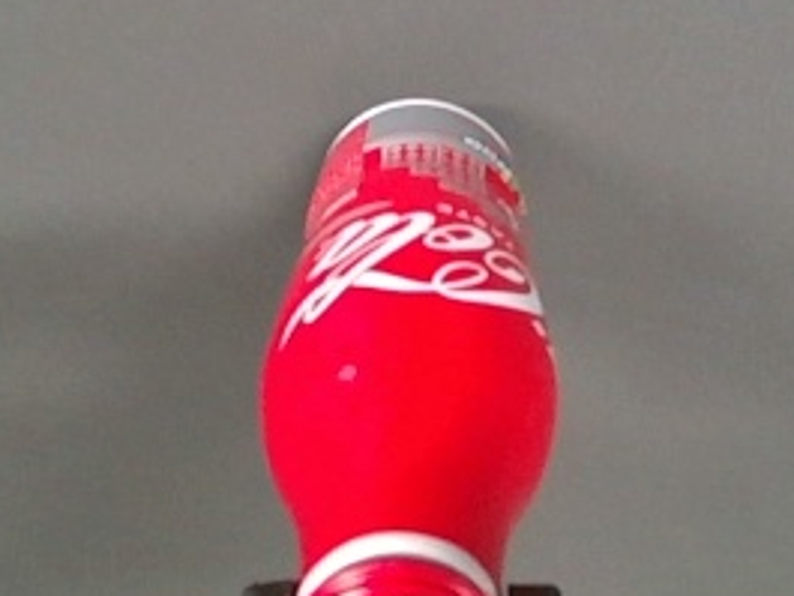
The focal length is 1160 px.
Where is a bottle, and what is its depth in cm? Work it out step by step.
Position in the image: (408, 393)
Opposite edges: (271, 464), (546, 464)
Apparent size = 546 - 271 = 275 px
Physical size ~ 4.1 cm
Distance from the camera = focal length * physical size / apparent size = 1160 * 4.1 / 275 = 17.3 cm
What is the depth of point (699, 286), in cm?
32.0
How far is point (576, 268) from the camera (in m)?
0.316
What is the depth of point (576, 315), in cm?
32.1
